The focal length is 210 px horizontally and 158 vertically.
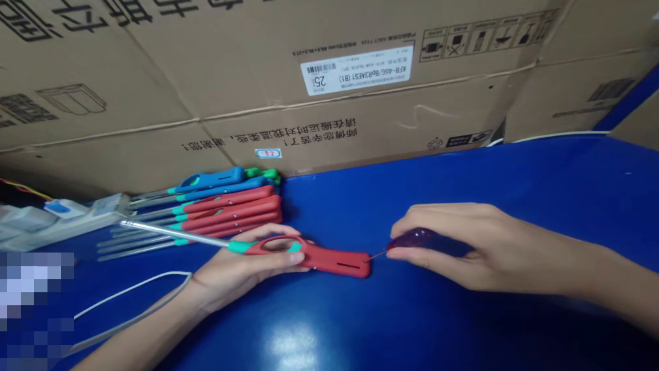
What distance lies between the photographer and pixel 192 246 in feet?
1.01

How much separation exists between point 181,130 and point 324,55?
0.822 ft

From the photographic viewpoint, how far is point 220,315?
0.715 feet

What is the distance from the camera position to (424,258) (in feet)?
0.48

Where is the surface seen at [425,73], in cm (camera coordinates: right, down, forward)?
(13.4, -20.5, 29.3)

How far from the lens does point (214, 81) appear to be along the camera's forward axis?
10.92 inches

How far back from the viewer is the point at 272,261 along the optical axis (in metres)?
0.20

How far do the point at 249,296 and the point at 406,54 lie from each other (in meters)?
0.42

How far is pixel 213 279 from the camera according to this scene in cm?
19.2

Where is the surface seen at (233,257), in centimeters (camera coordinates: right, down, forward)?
(-9.6, 9.6, 20.9)

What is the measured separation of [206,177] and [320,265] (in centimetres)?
27.3

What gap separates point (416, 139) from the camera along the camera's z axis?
39.4 centimetres

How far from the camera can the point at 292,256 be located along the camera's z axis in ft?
0.70

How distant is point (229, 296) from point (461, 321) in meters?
0.25

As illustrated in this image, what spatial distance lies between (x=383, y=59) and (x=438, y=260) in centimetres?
31.1

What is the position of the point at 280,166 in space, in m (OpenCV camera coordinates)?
(-0.094, -0.048, 0.410)

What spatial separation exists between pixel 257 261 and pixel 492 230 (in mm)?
195

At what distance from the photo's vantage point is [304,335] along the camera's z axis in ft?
0.70
